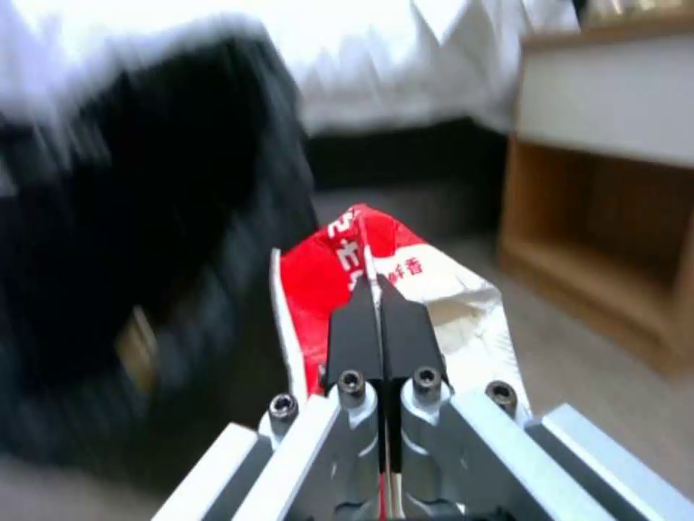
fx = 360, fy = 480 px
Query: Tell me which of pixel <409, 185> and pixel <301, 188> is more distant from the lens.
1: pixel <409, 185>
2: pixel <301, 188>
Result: 1: pixel <409, 185>
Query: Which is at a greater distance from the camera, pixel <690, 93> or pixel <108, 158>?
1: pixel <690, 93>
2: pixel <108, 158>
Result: 1: pixel <690, 93>
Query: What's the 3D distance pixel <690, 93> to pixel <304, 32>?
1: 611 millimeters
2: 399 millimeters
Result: 1: 611 millimeters
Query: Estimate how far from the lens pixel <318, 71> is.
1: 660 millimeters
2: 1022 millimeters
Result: 1: 660 millimeters
